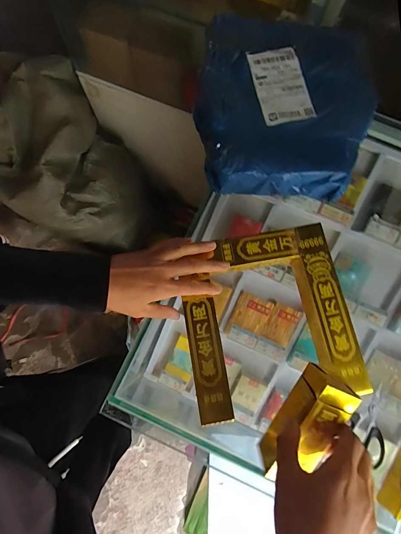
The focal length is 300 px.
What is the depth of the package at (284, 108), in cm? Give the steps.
Edge pixels: (284, 20), (284, 197)
Real span ~ 26.9 cm
Apparent span = 197 - 20 = 177 px
Distance = focal length * real span / apparent span = 300 * 26.9 / 177 = 45.6 cm
